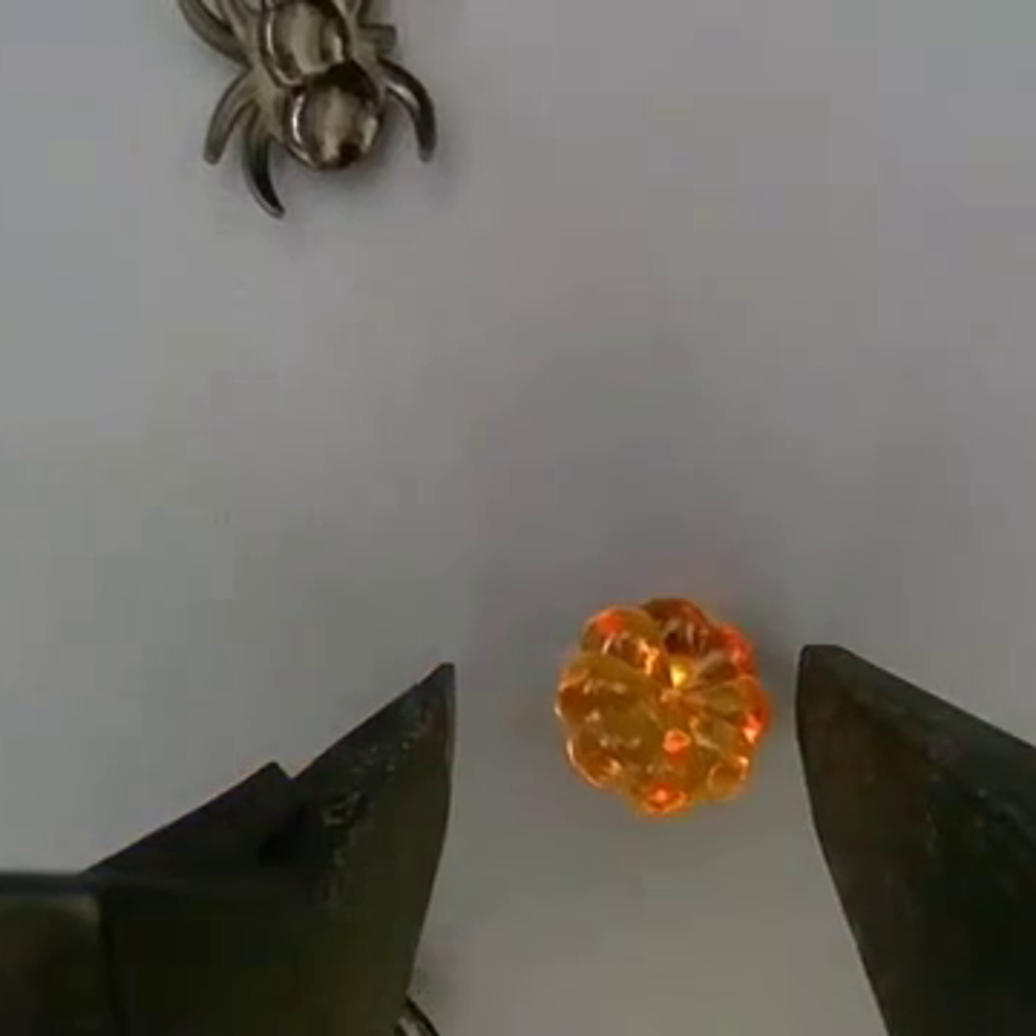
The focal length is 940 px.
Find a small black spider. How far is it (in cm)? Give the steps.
Pixel: (315, 87)
Edge pixels: (217, 110), (410, 77)
Size in pixels = sqrt((410 - 217)^2 + (110 - 77)^2) = 196 px
Actual size ≈ 2.1 cm
Depth = focal length * actual size / size in pixels = 940 * 2.1 / 196 = 10.1 cm
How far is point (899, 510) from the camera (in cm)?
11.0
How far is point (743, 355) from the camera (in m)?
0.108
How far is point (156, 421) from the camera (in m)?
0.108
